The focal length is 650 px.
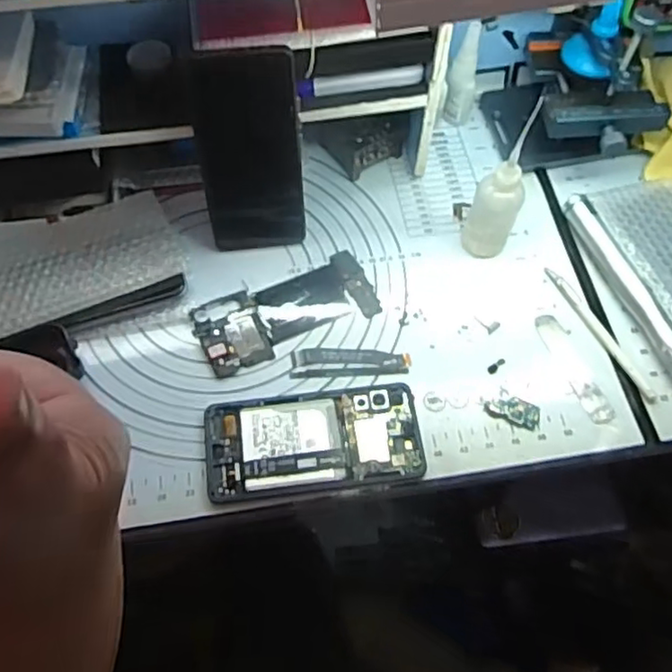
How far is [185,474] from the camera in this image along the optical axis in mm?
454

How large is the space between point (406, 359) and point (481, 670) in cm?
65.7

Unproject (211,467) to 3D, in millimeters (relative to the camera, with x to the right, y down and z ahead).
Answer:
(-87, 92, 452)

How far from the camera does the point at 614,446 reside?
1.538 feet

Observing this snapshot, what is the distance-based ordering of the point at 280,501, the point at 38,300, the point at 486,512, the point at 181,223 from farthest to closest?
the point at 486,512
the point at 181,223
the point at 38,300
the point at 280,501

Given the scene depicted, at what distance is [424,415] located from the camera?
1.568ft

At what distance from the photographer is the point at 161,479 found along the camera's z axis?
45.2 centimetres

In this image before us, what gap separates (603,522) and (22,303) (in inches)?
31.18

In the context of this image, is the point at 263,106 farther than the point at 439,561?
No

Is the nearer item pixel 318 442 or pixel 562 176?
pixel 318 442

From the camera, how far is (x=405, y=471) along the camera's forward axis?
454mm

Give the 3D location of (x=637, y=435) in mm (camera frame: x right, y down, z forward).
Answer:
(221, 73, 473)

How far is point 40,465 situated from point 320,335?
37.1 centimetres

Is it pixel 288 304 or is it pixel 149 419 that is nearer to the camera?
pixel 149 419

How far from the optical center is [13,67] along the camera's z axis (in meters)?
0.428

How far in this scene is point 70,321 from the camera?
485 millimetres

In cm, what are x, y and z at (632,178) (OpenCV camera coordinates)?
(26.8, -14.3, 58.5)

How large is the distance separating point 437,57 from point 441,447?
28.5cm

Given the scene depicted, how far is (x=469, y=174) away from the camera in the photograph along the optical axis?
0.584 m

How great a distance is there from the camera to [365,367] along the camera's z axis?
49.9 cm

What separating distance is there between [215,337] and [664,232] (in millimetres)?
373

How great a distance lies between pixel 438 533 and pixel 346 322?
526 mm

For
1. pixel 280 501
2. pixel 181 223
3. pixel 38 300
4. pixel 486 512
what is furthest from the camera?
pixel 486 512
